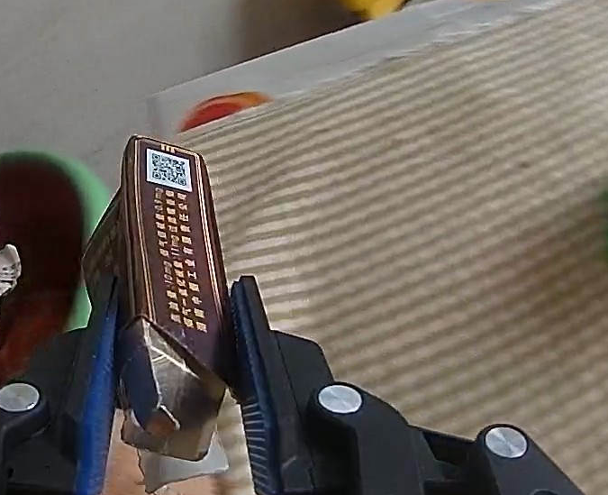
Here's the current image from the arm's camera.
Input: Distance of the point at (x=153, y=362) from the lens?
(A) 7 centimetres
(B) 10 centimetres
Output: B
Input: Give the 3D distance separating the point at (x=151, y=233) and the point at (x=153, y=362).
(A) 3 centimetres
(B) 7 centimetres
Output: A
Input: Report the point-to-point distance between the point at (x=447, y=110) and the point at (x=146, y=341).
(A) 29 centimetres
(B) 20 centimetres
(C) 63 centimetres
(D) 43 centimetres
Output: A
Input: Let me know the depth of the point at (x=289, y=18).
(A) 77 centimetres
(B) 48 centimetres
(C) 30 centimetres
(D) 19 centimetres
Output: A
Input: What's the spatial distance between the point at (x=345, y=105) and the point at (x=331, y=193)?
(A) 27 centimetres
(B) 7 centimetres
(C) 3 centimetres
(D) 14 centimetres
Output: B
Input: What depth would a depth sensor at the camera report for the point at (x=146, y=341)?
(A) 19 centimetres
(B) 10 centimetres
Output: B
